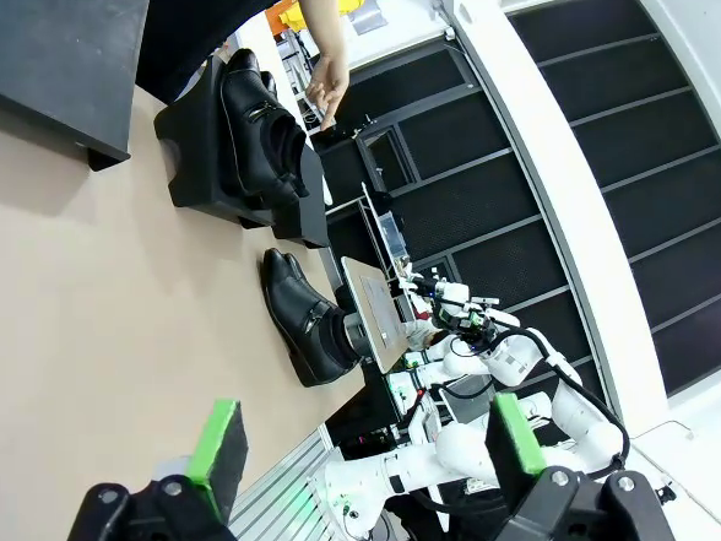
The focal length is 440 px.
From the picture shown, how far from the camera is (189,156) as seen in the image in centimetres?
59.5

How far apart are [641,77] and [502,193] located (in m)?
2.319

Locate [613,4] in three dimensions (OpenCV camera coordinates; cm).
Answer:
(323.5, -347.3, 434.7)

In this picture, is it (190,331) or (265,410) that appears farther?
(265,410)

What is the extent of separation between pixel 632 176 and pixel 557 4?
7.940ft

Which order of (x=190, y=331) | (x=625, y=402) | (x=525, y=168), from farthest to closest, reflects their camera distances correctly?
(x=525, y=168) → (x=625, y=402) → (x=190, y=331)

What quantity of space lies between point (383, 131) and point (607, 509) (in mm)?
5428

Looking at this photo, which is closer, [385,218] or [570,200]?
[570,200]

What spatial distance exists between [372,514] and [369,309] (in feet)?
4.495

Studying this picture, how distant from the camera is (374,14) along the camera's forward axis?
16.946 ft

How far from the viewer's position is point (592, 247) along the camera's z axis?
4168 mm

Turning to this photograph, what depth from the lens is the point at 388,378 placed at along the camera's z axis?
82.91 inches

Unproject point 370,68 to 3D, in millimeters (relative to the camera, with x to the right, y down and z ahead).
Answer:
(126, -2624, 5368)

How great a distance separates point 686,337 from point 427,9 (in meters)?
5.155

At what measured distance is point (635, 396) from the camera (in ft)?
12.744

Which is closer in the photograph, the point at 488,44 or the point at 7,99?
the point at 7,99

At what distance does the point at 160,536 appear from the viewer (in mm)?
92

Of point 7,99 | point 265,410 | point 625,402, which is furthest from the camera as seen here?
point 625,402

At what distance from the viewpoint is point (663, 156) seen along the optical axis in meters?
4.044

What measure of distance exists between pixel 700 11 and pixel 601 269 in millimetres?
3230

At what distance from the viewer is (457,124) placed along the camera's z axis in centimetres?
502.1

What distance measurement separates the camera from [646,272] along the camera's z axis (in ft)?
13.206

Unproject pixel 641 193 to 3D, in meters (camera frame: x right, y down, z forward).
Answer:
(3.034, -0.859, 4.096)
